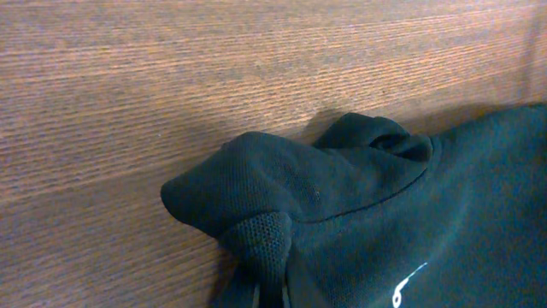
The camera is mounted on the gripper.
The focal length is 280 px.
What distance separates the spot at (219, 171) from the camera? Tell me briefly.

Around 0.115 m.

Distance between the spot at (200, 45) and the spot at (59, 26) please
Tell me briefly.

Roughly 0.066 m in a straight line.

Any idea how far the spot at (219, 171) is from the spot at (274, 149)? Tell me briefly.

About 0.032 m apart.

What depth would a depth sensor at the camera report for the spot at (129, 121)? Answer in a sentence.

The depth is 0.135 m.

